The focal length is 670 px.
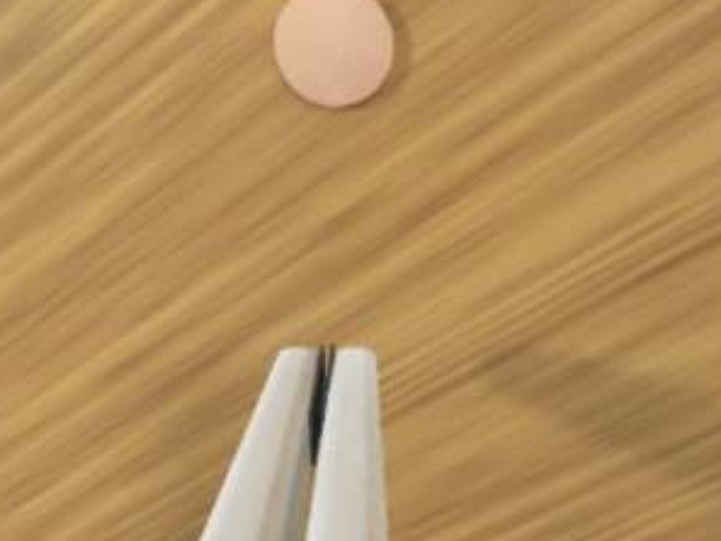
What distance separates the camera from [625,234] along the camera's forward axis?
11.2 cm

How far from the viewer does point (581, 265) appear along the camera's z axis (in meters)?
0.115

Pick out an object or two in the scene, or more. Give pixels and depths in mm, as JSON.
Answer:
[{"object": "coin", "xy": [333, 44], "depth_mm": 99}]

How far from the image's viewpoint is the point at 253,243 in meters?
0.117

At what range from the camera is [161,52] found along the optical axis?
0.340 feet

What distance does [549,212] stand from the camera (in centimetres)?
11.1

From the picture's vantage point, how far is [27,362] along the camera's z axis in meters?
0.132

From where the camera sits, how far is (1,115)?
11.0cm

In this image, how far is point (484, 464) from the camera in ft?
0.448
